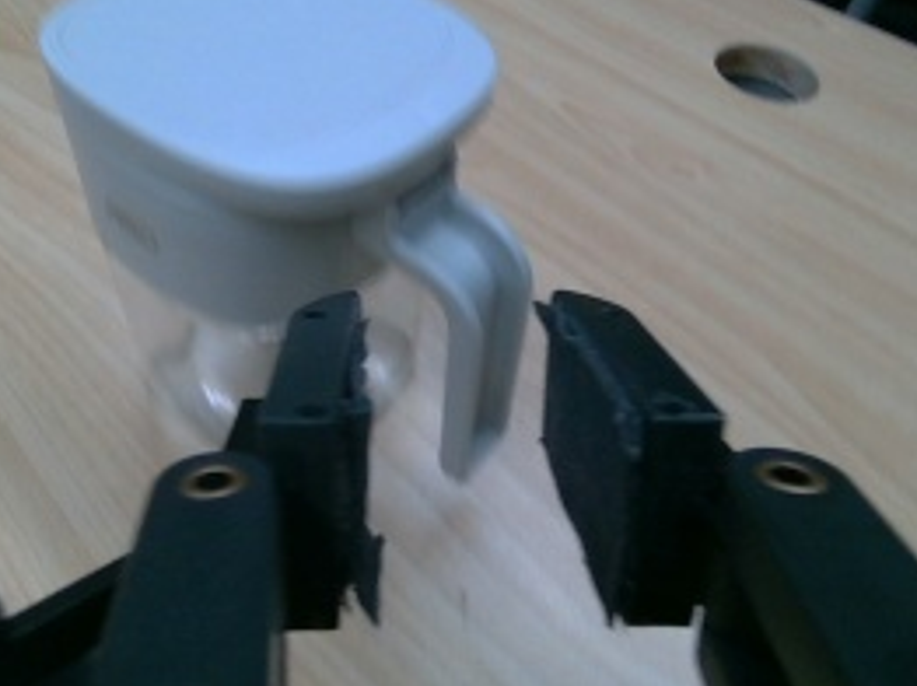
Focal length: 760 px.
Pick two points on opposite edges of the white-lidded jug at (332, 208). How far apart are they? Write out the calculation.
True size: about 7.8 cm
Opposite edges: (124, 272), (452, 173)
Apparent size = sqrt((452 - 124)^2 + (272 - 173)^2) = 343 px
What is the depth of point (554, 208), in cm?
29.7
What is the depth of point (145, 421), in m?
0.23
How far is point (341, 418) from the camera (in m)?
0.07
